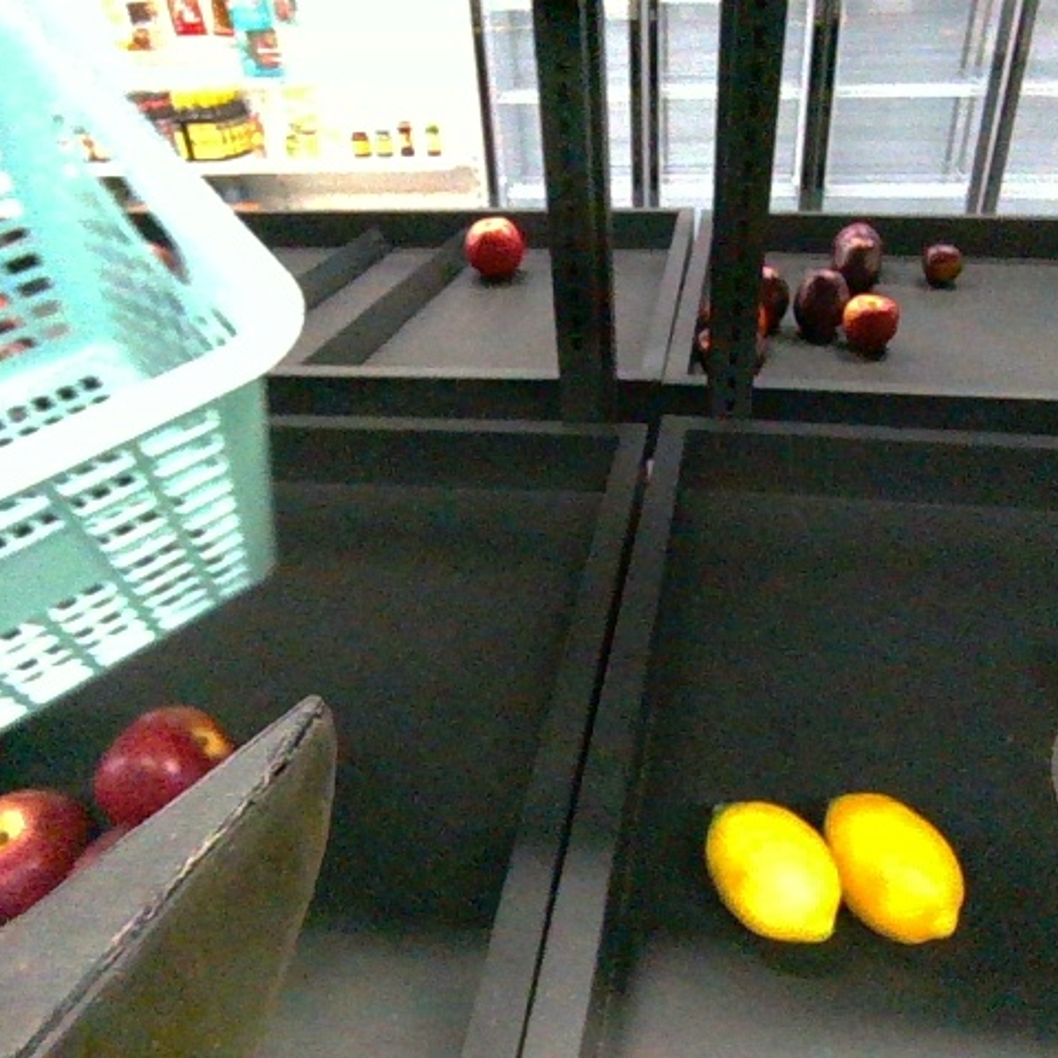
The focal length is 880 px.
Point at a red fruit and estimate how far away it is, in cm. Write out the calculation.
Location: (497, 243)
Opposite edges: (495, 217), (495, 278)
Size in pixels = 278 − 217 = 61 px
Physical size ≈ 10.3 cm
Distance from the camera = focal length × physical size / size in pixels = 880 × 10.3 / 61 = 148.6 cm
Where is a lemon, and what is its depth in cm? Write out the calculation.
Location: (902, 880)
Opposite edges: (876, 795), (920, 943)
Size in pixels = √((920 − 876)² + (943 − 795)²) = 154 px
Physical size ≈ 8.3 cm
Distance from the camera = focal length × physical size / size in pixels = 880 × 8.3 / 154 = 47.4 cm
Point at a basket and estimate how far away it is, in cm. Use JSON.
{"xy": [133, 461], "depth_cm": 33.4}
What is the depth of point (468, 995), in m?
0.466
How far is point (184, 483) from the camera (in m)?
0.363
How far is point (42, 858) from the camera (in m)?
0.478
